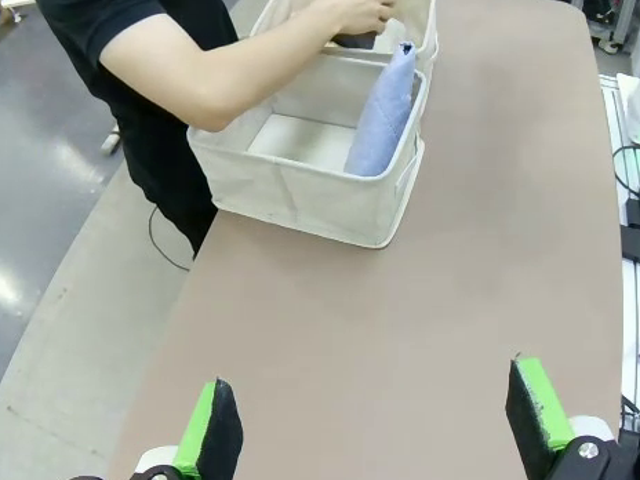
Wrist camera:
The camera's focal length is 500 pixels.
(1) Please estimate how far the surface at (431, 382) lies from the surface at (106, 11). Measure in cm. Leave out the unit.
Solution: 60.1
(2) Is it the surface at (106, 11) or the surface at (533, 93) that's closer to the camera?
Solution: surface at (106, 11)
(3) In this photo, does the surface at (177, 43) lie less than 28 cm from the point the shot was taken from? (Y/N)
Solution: N
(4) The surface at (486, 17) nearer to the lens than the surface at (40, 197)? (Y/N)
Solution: Y
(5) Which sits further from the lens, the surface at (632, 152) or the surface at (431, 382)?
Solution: surface at (632, 152)
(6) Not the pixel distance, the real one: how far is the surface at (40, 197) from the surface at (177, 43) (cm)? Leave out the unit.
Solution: 190.1
